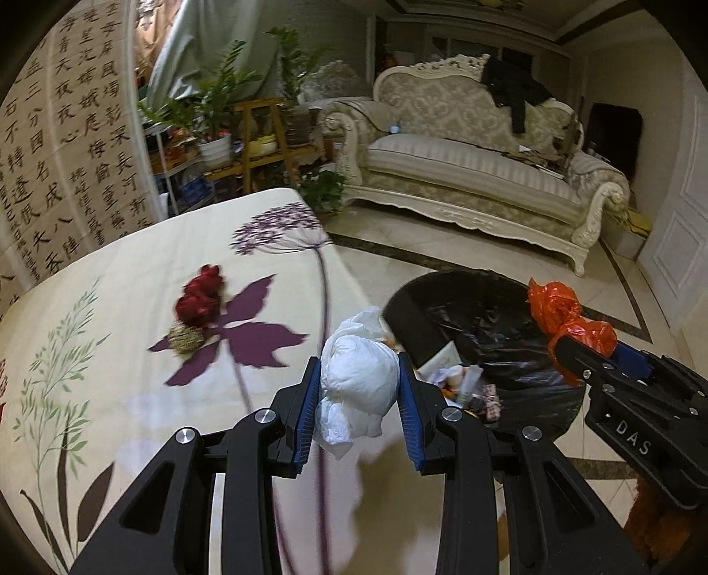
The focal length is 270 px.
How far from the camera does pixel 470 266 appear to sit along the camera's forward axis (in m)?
1.30

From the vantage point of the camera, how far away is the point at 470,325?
16.04 inches

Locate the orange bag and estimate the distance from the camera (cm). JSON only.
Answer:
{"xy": [567, 319], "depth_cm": 14.0}

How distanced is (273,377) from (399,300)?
0.21 metres

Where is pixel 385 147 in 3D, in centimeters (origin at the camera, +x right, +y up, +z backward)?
(15.7, 82.4, -133.5)

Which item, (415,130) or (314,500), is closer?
(314,500)

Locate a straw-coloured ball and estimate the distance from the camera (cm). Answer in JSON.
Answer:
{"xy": [186, 339], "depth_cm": 17.4}

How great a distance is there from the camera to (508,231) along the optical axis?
135.1 centimetres

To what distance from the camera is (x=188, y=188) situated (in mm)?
1137

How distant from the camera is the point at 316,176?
1413 millimetres

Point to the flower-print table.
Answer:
[111,345]

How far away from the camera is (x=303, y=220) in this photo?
1.042 feet

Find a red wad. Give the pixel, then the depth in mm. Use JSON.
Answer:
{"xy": [199, 297], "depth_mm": 188}

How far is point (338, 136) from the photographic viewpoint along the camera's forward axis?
1.41 meters

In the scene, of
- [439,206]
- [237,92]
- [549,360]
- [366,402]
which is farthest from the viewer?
[439,206]

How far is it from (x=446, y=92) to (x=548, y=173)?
964 mm

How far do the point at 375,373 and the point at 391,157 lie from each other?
1.48 metres

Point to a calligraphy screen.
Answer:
(58,155)

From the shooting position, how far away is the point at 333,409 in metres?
0.09

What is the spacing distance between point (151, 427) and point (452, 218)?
62.42 inches

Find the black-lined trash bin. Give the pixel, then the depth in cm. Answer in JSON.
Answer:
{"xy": [447, 305], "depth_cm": 39.9}

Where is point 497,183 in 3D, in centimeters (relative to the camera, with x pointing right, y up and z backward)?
(72.5, 59.0, -118.6)

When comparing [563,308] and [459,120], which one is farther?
[459,120]
